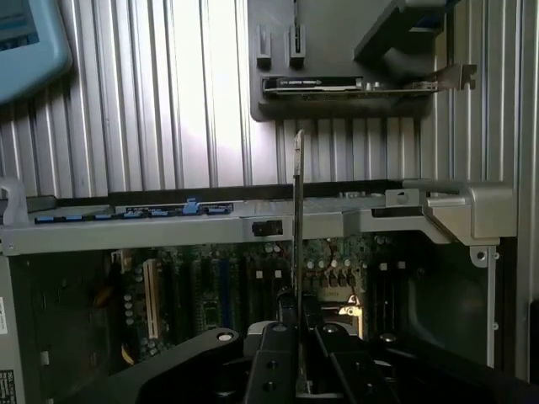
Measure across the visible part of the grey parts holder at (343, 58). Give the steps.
Real size ≈ 20.5 cm
Opposite edges: (249, 60), (432, 55)
Size in pixels = √((432 − 249)² + (60 − 55)²) = 183 px
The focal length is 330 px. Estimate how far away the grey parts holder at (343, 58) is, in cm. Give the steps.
Distance from the camera = focal length × real size ÷ size in pixels = 330 × 20.5 ÷ 183 = 37.0 cm
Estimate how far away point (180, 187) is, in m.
0.377
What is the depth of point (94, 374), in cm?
31.8
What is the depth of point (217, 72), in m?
0.370
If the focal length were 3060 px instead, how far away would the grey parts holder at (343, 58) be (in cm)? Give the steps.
Distance from the camera = focal length × real size ÷ size in pixels = 3060 × 20.5 ÷ 183 = 342.8 cm
